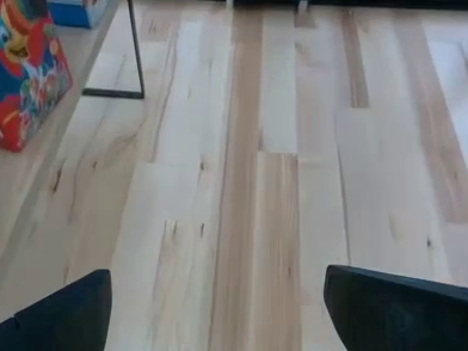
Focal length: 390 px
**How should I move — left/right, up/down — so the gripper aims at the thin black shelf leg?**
Left 103 mm and up 37 mm

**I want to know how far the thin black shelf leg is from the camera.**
Around 494 mm

